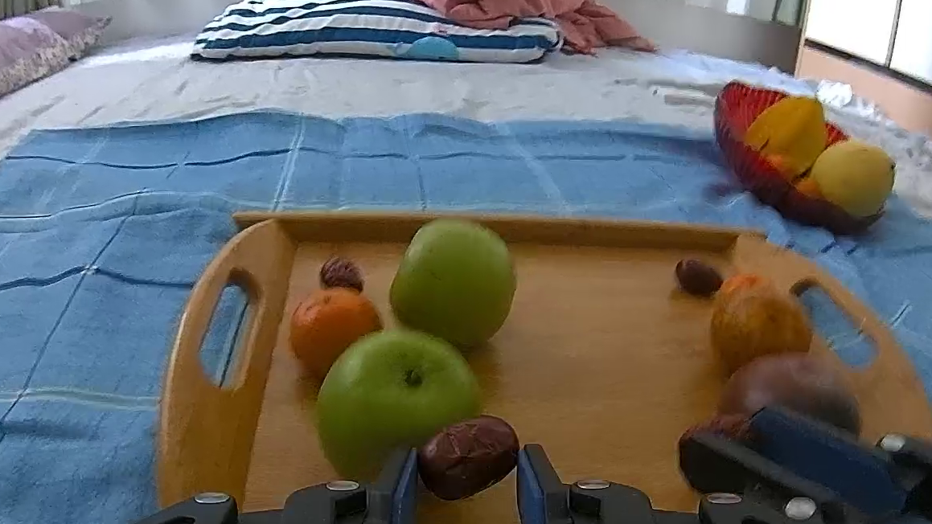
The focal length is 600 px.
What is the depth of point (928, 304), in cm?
38.6
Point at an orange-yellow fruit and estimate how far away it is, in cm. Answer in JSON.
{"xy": [759, 325], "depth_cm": 25.3}
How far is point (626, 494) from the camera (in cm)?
9.8
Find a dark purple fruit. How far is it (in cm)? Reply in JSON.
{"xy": [791, 386], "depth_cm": 20.9}
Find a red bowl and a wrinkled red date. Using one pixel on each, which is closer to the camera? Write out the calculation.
Red bowl: at (750, 158), depth ≈ 50.5 cm
Wrinkled red date: at (469, 457), depth ≈ 14.7 cm
Depths: 14.7 < 50.5
Answer: wrinkled red date
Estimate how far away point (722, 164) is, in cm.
58.4
